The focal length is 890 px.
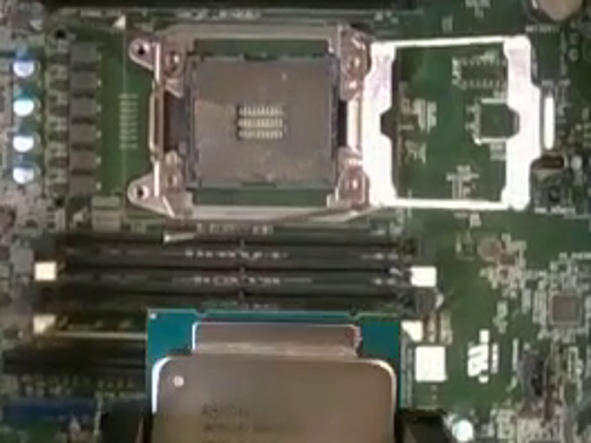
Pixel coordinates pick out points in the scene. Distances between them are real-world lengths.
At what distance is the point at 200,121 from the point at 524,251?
0.139m

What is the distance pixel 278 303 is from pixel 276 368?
0.193 metres

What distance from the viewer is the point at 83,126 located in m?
0.338

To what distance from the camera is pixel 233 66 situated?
0.343 meters

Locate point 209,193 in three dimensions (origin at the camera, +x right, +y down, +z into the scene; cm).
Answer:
(-3.4, -1.1, 34.8)

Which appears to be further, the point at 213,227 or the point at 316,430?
the point at 213,227

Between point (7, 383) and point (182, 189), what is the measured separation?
0.106 meters

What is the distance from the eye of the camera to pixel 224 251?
0.349m

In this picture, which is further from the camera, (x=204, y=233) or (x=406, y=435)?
(x=204, y=233)

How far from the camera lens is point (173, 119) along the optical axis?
34.4 centimetres

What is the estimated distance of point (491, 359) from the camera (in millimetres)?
366

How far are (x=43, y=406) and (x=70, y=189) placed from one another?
87mm

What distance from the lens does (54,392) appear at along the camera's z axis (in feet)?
1.155

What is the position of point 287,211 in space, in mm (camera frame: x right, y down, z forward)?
(-4, -4, 351)

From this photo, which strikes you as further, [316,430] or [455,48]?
[455,48]

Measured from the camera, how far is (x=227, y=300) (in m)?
0.349

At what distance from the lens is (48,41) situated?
338mm

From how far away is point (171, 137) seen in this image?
344 millimetres

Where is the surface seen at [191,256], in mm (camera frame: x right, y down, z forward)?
(-41, 13, 348)

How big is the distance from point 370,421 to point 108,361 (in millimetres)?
206

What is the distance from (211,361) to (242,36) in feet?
0.686
